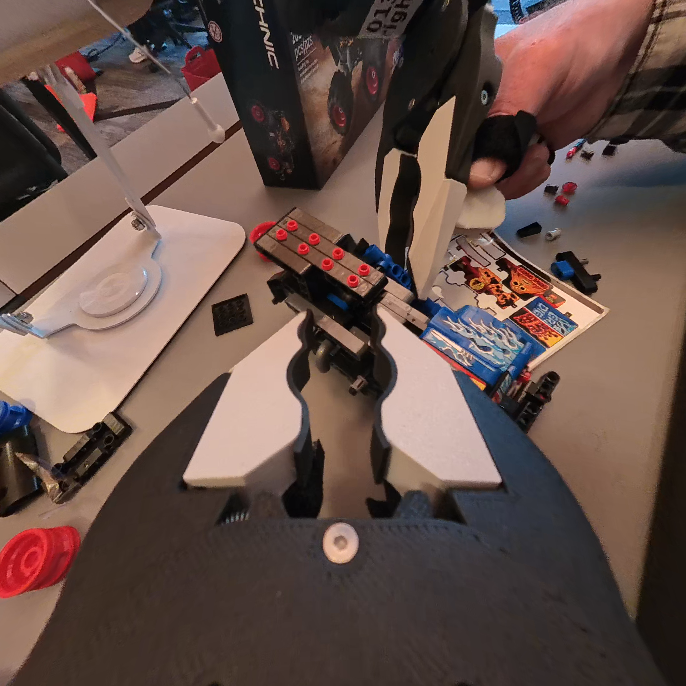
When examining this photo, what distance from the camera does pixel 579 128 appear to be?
0.19m

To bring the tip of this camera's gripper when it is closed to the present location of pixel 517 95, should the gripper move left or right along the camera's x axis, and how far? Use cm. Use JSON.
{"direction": "right", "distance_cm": 9.0}

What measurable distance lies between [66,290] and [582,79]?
1.414 ft

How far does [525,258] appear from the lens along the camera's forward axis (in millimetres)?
228

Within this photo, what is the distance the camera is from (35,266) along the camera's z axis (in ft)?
1.03

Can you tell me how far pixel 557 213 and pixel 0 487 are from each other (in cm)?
46.0

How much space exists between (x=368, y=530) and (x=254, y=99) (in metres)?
0.33

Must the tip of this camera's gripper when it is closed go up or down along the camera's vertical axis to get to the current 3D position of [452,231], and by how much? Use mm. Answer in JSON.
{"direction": "up", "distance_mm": 47}

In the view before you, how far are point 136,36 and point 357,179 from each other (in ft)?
13.85

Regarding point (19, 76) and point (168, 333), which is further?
point (168, 333)

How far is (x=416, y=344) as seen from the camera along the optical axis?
106 mm

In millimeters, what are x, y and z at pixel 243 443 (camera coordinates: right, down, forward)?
(-24, 25, 71)

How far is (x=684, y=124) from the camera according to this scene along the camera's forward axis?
7.39 inches

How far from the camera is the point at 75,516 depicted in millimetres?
183

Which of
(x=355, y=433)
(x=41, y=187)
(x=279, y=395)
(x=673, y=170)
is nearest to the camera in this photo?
(x=279, y=395)

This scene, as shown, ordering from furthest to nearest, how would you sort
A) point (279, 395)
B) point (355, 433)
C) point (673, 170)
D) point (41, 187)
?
1. point (41, 187)
2. point (673, 170)
3. point (355, 433)
4. point (279, 395)

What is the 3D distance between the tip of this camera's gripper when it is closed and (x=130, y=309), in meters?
0.21

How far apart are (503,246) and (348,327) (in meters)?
0.17

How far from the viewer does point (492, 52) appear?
5.30 inches

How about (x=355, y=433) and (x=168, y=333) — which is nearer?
(x=355, y=433)

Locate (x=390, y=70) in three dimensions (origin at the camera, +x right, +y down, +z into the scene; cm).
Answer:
(6.0, -34.4, 36.4)

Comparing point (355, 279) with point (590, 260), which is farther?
point (590, 260)

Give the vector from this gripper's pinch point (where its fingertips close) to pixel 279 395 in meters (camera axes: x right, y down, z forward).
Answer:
(-0.019, 0.031, -0.067)

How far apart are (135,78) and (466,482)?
153.15 inches

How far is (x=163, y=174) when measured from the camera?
0.37 meters

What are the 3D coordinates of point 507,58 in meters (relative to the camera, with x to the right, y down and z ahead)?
(0.089, -0.155, 0.156)

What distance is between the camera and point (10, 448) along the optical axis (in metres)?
0.20
